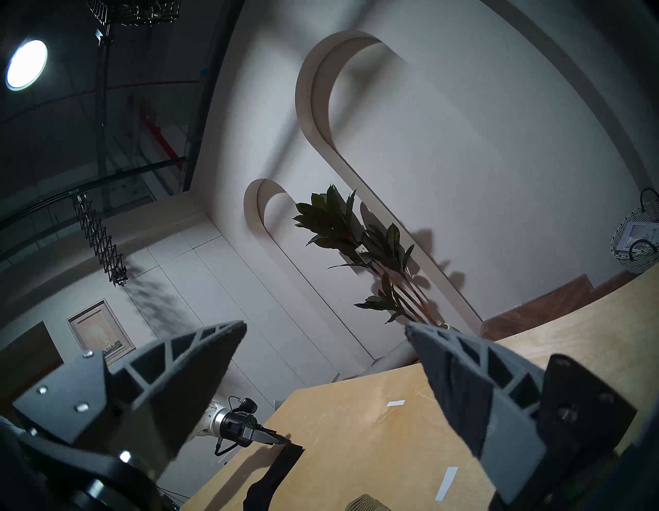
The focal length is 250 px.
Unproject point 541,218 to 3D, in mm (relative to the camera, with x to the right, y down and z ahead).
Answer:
(1254, -210, 1288)

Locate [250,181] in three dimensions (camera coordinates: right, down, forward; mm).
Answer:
(-712, -702, 2345)

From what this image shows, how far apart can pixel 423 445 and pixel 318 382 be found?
2636mm

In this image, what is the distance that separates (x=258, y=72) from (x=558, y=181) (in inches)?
82.65

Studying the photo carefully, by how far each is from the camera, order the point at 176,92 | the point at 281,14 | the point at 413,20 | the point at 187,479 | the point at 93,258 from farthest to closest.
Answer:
the point at 176,92, the point at 93,258, the point at 187,479, the point at 281,14, the point at 413,20

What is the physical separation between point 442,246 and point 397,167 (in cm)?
64.5

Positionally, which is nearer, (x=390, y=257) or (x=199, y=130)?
(x=390, y=257)

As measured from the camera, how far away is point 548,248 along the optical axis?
1321 mm

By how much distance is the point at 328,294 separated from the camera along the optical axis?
2.669 meters

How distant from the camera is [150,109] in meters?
3.419

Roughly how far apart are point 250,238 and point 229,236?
40.7 cm

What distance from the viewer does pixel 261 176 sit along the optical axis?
2238mm

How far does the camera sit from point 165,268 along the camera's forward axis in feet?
8.002

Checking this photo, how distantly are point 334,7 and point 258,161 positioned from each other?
4.274 feet

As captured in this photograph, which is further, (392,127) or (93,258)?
(93,258)

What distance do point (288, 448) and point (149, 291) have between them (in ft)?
7.704

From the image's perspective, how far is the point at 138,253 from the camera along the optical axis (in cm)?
235.9

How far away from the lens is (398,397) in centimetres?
45.9

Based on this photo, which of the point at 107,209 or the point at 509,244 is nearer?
the point at 509,244

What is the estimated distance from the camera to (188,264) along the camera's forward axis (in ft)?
8.496

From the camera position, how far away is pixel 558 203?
1.079 metres

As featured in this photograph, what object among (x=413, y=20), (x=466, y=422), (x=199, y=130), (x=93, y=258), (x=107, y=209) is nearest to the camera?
(x=466, y=422)

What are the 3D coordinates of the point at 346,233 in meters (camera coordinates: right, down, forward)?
(0.146, -0.147, 1.739)
